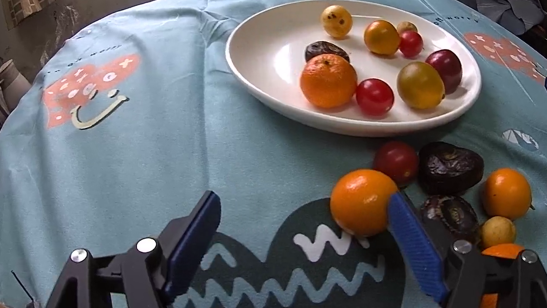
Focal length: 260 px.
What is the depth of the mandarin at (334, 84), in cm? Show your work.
Real span ~ 4.3 cm
Endpoints: (303, 69), (353, 94)
Span in the image = sqrt((353 - 303)**2 + (94 - 69)**2) = 56 px
Depth = focal length * real span / span in the image = 260 * 4.3 / 56 = 20.0 cm
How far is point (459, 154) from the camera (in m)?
0.15
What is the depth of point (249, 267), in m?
0.12
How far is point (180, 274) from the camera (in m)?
0.07
